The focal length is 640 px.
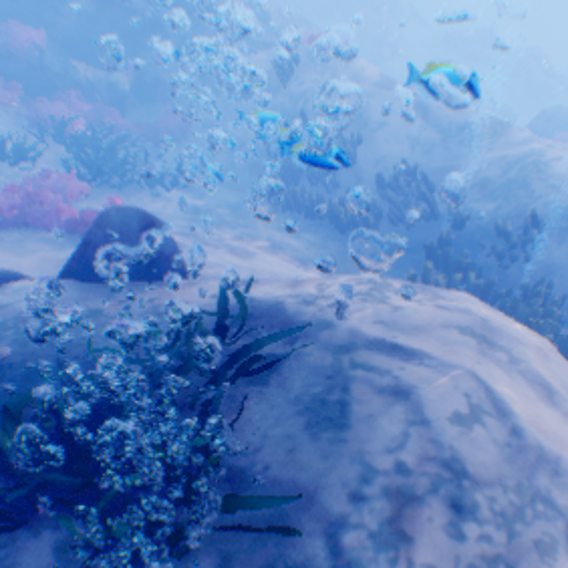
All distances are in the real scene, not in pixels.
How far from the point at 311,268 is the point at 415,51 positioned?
3023cm

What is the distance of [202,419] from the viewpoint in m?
5.15

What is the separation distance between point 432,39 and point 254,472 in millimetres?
39518

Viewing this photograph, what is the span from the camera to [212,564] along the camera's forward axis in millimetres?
4368

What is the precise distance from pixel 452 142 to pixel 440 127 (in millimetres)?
588

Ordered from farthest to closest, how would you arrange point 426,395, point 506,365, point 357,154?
1. point 357,154
2. point 506,365
3. point 426,395

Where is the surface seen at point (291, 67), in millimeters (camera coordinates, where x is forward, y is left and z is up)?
(18788, -245, 5773)

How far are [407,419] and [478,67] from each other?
3688cm

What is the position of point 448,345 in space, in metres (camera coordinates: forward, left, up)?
(5.67, -1.47, -0.57)

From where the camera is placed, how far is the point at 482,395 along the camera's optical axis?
5.18 metres

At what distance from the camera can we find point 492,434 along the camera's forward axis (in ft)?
16.3

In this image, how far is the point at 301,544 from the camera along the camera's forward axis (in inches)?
171

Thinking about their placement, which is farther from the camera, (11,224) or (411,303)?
(11,224)

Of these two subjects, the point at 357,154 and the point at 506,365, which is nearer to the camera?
the point at 506,365

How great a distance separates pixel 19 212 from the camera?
12538 millimetres

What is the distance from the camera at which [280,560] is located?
429 cm

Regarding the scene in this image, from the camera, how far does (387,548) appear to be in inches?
168

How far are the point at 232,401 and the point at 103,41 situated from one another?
717 inches

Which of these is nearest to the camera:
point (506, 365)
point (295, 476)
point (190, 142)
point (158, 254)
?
point (295, 476)

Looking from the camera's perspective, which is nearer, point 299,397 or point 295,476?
point 295,476

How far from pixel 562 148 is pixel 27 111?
13.9 m

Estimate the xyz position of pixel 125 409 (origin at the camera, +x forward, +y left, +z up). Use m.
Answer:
(5.05, 1.24, -1.02)

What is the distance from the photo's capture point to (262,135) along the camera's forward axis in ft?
23.5
